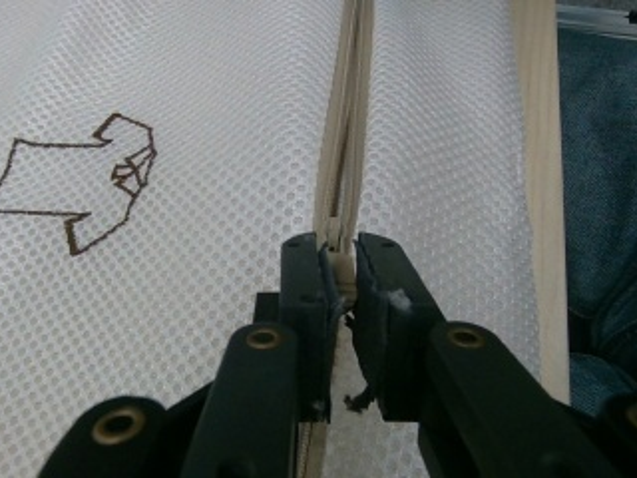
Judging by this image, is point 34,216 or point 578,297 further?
point 578,297

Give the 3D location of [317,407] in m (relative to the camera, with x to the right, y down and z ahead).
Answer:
(0.000, 0.031, 0.080)

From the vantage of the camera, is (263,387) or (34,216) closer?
(263,387)

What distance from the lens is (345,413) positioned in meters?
0.109

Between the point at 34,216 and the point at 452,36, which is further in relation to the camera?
the point at 452,36

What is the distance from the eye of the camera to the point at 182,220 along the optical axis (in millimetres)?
158

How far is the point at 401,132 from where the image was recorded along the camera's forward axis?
0.527ft

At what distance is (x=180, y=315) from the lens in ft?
0.469

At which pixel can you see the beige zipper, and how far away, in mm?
[347, 120], 165 mm

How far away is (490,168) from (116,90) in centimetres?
15.9

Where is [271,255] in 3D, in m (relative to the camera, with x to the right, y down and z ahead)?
(-0.016, 0.006, 0.149)

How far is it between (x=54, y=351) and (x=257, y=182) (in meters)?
0.090

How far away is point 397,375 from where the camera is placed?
0.257 feet

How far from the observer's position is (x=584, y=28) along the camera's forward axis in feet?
0.891

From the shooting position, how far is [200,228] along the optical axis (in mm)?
157

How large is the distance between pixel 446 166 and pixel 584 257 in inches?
5.44

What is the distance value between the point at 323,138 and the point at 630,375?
0.640 feet

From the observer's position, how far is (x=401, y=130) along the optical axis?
161 mm
